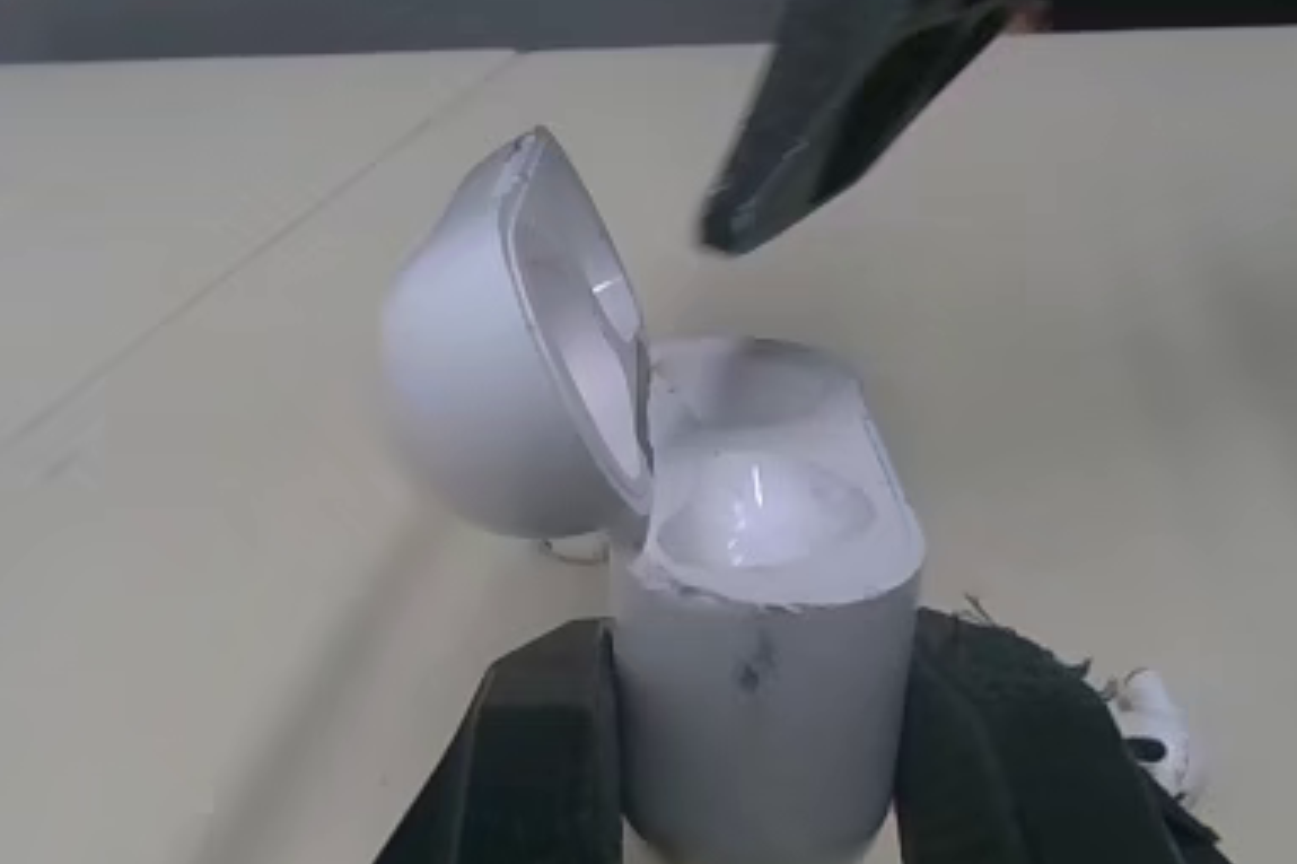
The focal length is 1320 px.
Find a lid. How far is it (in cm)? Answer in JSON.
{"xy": [516, 354], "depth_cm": 8.2}
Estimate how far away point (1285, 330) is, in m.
0.30
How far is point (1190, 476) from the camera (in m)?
0.25
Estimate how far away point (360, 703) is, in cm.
22.1
